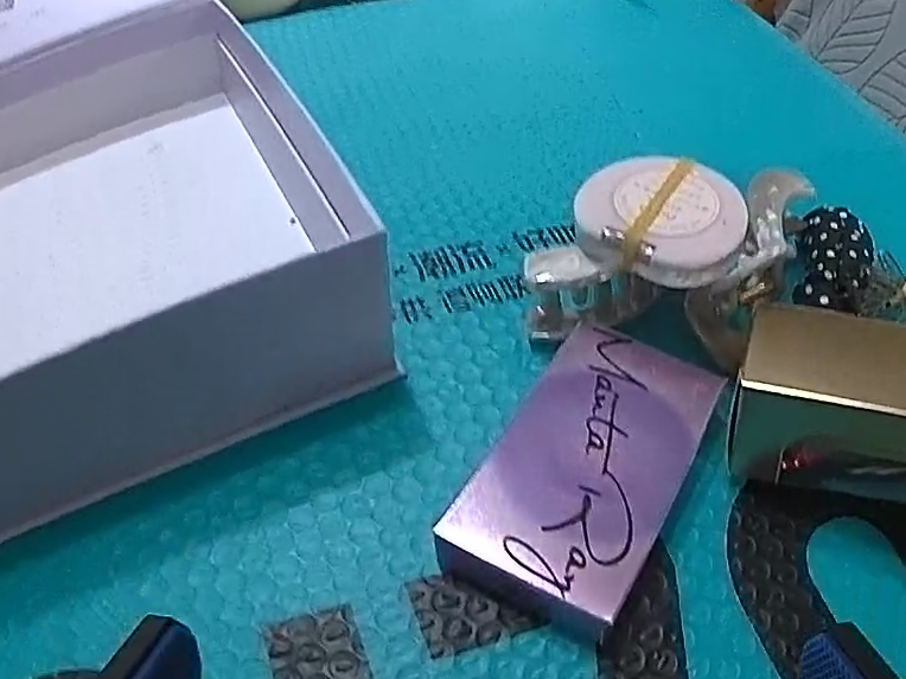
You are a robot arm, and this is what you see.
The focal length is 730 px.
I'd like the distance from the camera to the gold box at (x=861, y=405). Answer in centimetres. I'd estimate 17.4 centimetres.
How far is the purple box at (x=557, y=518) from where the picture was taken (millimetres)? Its depth is about 183 millimetres.
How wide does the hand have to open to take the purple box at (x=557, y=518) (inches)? 1.9 inches or so.
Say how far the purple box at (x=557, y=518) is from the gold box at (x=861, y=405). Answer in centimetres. Around 8.6 centimetres.
